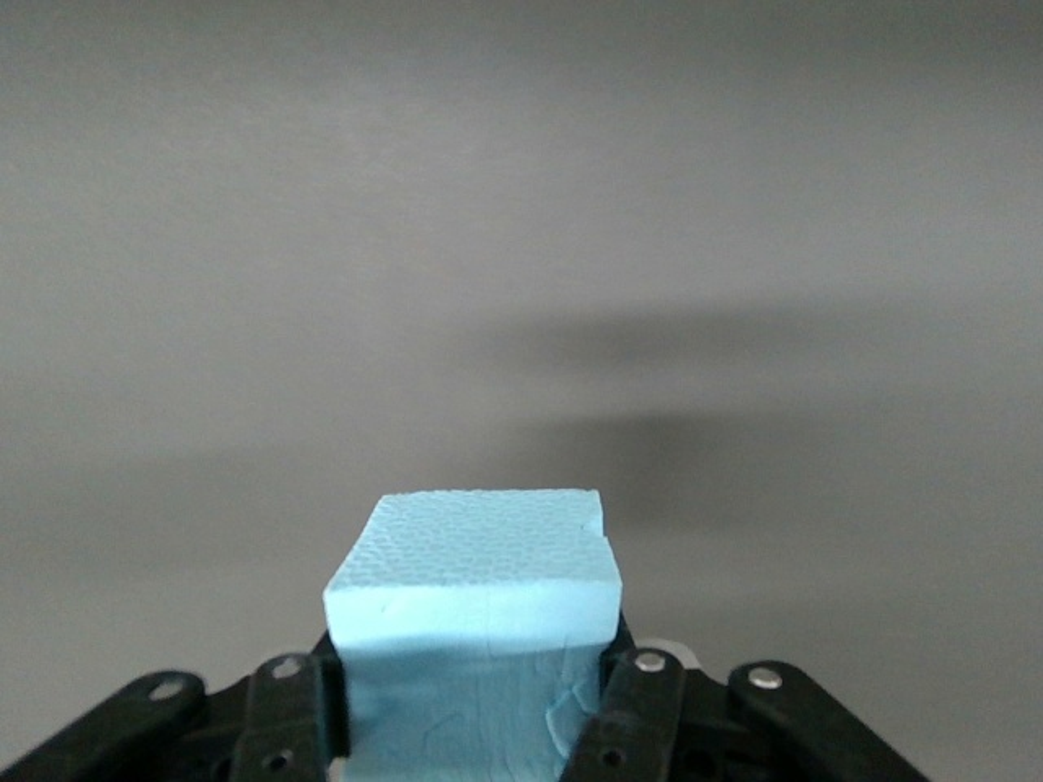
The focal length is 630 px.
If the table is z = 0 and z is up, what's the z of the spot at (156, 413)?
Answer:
0mm
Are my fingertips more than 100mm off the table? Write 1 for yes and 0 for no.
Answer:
1
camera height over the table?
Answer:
355mm
